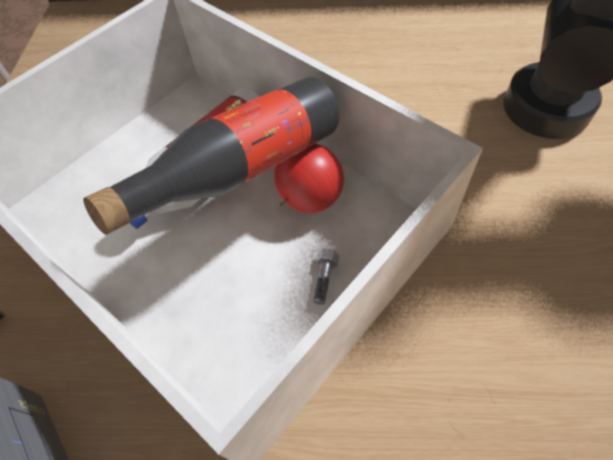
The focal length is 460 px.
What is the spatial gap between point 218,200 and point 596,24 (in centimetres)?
40.8

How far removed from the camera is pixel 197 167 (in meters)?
0.348

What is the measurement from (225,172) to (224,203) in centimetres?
15.2

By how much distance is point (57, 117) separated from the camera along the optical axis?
1.657 feet

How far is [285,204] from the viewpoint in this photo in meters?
0.502

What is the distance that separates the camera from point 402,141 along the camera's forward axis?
0.429 metres

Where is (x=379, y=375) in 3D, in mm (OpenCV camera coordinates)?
(64, 128, 404)

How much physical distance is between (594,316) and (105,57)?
0.563 meters

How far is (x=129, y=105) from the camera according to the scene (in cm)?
56.9

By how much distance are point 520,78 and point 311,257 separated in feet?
1.083

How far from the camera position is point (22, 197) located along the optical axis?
526mm

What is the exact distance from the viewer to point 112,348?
1.414 ft

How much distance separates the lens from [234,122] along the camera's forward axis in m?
0.369

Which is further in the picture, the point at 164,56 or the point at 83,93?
the point at 164,56

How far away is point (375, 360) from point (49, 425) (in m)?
0.282

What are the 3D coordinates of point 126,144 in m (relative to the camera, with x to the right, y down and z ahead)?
(-0.219, -0.104, 0.562)

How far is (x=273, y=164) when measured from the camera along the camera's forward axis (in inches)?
15.82

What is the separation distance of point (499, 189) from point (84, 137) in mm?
479

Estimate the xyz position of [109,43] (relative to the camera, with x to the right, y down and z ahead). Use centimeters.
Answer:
(-21.5, -20.3, 50.3)
